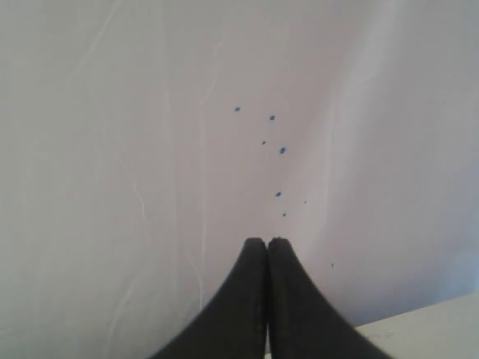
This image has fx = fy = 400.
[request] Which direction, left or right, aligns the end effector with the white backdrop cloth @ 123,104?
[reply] Left, as far as I can tell.
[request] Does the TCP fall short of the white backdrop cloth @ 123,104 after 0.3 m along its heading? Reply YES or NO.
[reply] YES
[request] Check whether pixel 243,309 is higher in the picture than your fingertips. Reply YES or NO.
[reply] NO.
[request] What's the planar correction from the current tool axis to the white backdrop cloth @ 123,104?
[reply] Go 0.169 m to the left and 0.038 m down.
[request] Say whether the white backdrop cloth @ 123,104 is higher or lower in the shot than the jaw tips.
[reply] In the shot, the white backdrop cloth @ 123,104 appears higher than the jaw tips.
